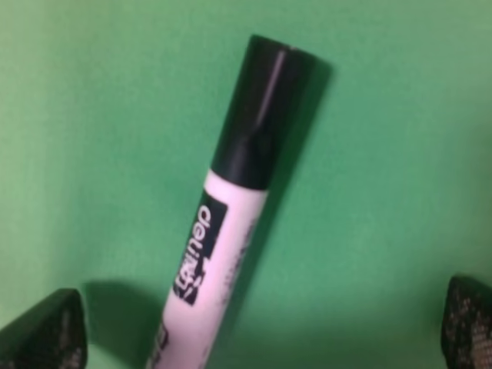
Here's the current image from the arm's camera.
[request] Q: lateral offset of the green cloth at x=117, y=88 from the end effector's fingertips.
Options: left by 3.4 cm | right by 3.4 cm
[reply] left by 3.4 cm
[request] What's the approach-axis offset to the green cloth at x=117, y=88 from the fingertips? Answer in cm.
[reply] 1.0 cm.
